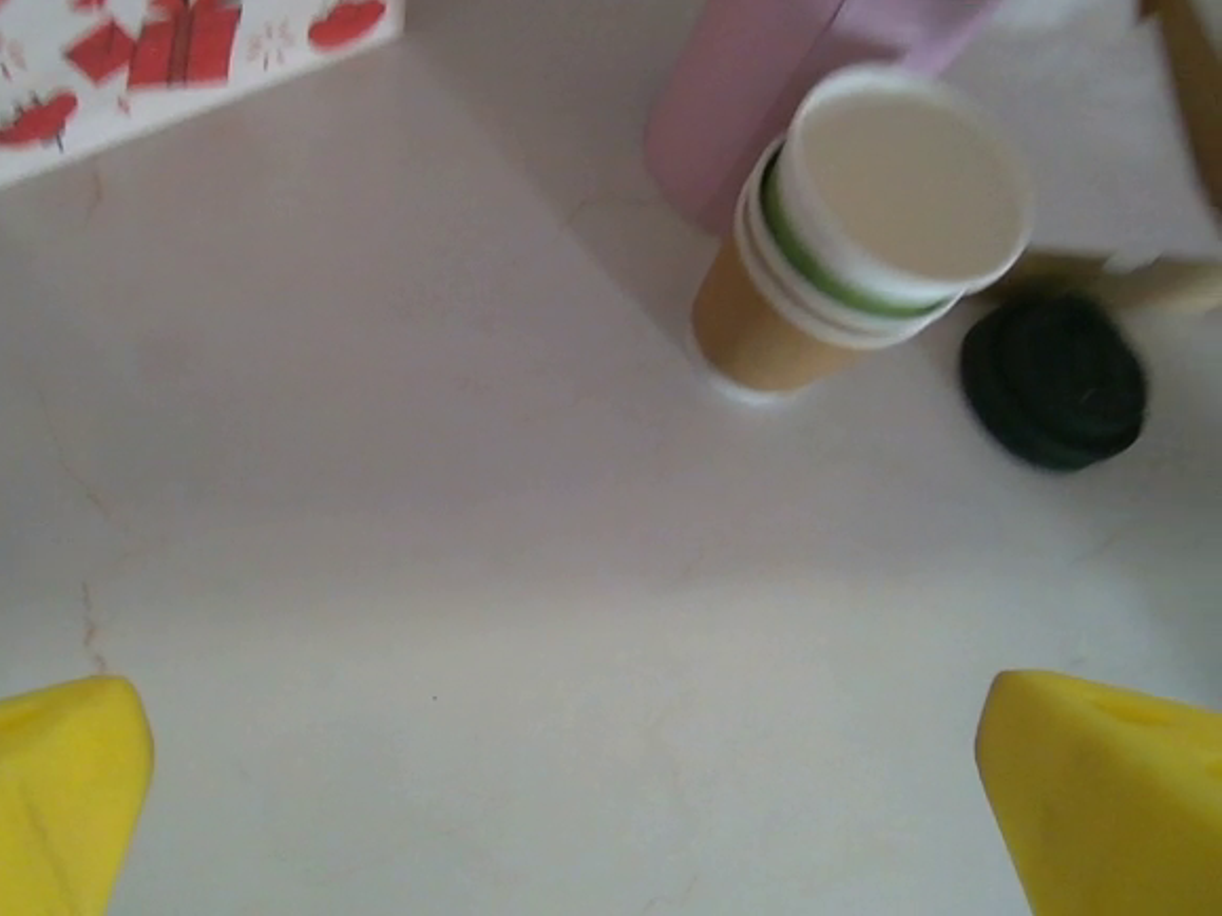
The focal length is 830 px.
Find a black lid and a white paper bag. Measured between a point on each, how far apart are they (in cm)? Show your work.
Black lid: at (1056, 383), depth ≈ 38.7 cm
White paper bag: at (55, 30), depth ≈ 30.1 cm
Difference in the image plane ≈ 43.8 cm
Depth difference = 38.7 - 30.1 = 8.6 cm
Straight-line distance = √(difference in the image plane² + depth difference²) = √(43.8² + 8.6²) = 44.6 cm
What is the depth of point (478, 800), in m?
0.301
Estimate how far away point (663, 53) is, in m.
0.455
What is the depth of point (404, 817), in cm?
29.5
